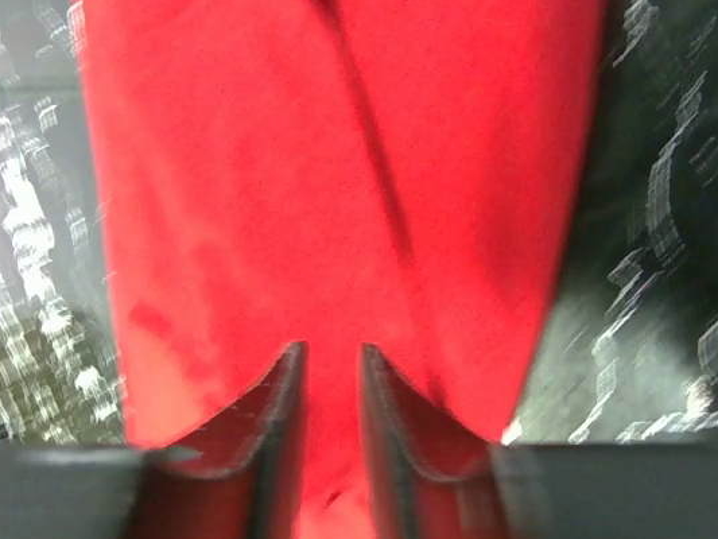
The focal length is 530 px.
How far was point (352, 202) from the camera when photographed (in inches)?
6.94

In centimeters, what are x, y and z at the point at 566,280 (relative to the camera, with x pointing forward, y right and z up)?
(15.4, 6.0, -0.3)

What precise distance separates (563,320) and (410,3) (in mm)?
99

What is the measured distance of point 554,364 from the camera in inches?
6.45

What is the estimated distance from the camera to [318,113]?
17.2 cm

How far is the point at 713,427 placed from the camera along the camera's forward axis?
0.470 feet

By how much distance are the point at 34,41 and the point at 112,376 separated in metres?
0.212

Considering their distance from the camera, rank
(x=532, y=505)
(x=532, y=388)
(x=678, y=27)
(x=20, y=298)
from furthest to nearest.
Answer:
(x=20, y=298) → (x=532, y=388) → (x=678, y=27) → (x=532, y=505)

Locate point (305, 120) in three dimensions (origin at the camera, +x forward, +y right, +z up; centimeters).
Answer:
(17.5, -1.8, 4.9)

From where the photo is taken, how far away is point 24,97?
0.305 m

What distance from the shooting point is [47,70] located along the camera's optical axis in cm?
28.1

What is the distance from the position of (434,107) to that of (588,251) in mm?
59

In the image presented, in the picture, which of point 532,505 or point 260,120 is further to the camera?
point 260,120

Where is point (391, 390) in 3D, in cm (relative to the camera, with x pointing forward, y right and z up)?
(10.5, 0.6, -2.4)

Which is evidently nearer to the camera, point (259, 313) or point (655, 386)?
point (655, 386)

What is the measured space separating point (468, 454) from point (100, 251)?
0.962 ft

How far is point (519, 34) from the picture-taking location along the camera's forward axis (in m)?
0.130

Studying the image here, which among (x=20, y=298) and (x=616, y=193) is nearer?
(x=616, y=193)

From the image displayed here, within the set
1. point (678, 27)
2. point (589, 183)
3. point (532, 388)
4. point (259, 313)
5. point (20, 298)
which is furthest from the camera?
point (20, 298)

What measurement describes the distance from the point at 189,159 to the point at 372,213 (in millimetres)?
83

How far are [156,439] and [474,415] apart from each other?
21.7 centimetres

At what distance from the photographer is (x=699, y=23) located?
0.118m

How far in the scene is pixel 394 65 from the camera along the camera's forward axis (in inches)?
6.07
